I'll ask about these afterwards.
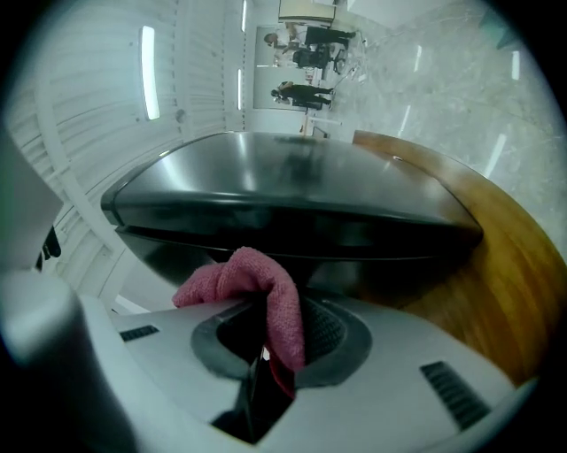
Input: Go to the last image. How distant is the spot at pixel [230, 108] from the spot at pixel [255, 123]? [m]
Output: approximately 1.50 m
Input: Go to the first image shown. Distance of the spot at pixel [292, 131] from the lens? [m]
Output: approximately 4.61 m
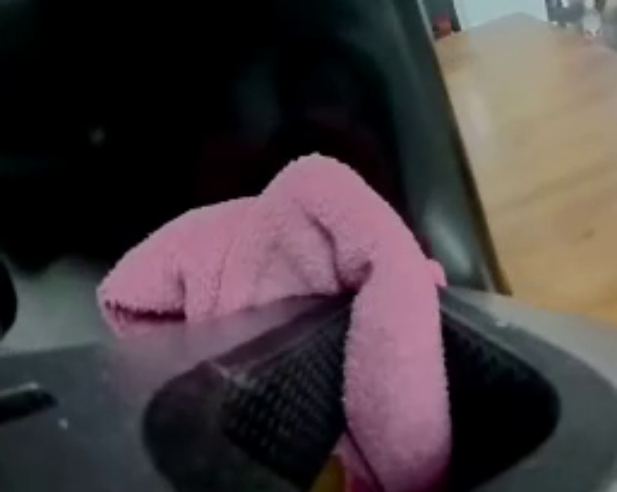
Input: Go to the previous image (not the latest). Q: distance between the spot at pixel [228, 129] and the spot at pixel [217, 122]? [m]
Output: approximately 0.72 m
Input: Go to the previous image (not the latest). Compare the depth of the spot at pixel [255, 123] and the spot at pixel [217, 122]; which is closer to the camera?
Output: the spot at pixel [217, 122]
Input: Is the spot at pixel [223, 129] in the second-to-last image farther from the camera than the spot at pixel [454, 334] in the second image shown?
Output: yep
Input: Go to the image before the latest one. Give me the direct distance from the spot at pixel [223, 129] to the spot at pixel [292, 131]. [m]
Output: approximately 2.65 m
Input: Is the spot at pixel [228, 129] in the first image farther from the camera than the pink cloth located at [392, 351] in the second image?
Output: yep
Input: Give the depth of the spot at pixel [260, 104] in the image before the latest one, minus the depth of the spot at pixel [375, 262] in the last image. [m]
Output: 3.89 m
